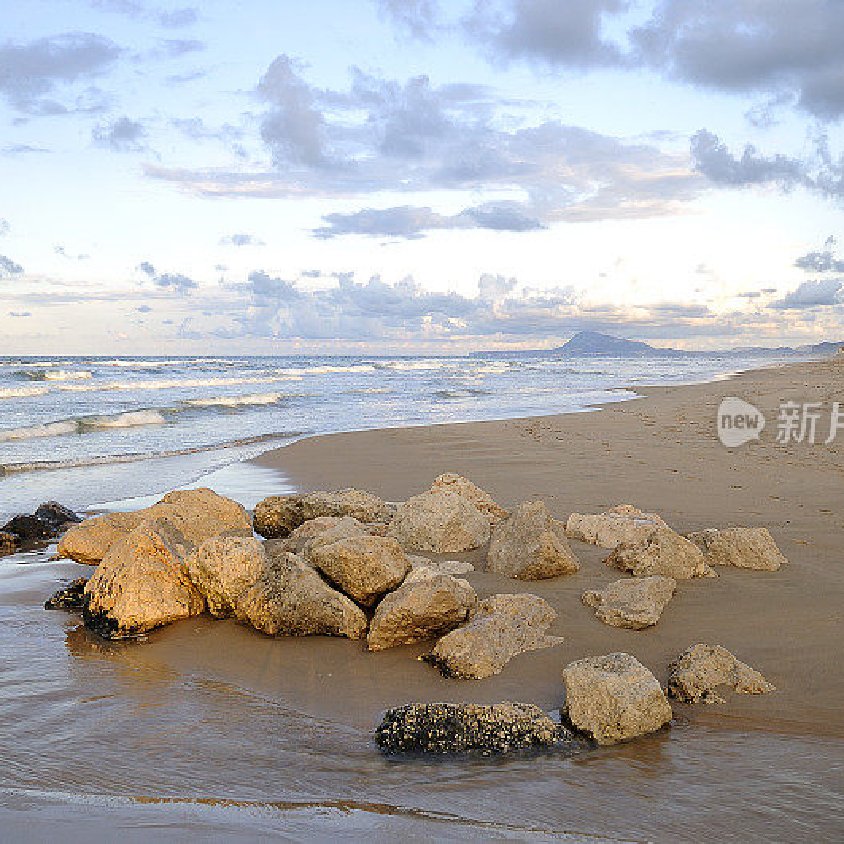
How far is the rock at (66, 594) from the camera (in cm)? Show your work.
Edge pixels: (43, 609), (87, 579)
Real size ≈ 35.9 cm
Size in the image = √((87 − 43)² + (609 − 579)²) = 53 px
Focal length ≈ 710 px
Depth = focal length × real size / size in the image = 710 × 35.9 / 53 = 480.9 cm
